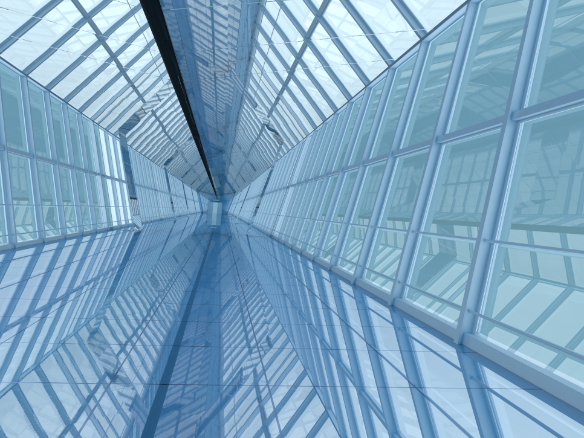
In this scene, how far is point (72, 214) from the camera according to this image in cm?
3138

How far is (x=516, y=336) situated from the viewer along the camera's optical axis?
1431 inches

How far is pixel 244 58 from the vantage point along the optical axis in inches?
356

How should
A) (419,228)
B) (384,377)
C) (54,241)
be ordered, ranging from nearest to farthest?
(384,377) < (419,228) < (54,241)

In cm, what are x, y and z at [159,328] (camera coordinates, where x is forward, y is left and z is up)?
(529, 123, -97)

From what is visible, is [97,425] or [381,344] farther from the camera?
[381,344]

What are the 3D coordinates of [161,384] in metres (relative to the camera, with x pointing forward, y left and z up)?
(3.74, 0.84, -1.01)

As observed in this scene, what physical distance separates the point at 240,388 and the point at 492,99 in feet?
122

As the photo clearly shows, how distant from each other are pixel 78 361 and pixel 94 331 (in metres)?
0.91

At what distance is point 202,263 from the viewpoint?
11304mm

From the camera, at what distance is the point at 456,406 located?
3.65 metres

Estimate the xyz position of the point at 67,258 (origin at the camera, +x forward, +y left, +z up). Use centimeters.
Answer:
(1071, 440, -72)

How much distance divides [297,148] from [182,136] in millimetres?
6109

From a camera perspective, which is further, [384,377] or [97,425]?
[384,377]

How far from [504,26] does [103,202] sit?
33531mm

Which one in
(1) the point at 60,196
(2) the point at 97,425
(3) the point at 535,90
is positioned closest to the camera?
(2) the point at 97,425

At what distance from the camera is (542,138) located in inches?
1511

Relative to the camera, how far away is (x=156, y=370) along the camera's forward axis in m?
4.03

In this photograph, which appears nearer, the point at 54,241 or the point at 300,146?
the point at 54,241

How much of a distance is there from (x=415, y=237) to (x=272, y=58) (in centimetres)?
425

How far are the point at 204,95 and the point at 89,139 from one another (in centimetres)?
2771

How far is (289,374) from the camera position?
4111 mm

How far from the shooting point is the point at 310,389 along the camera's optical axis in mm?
3813
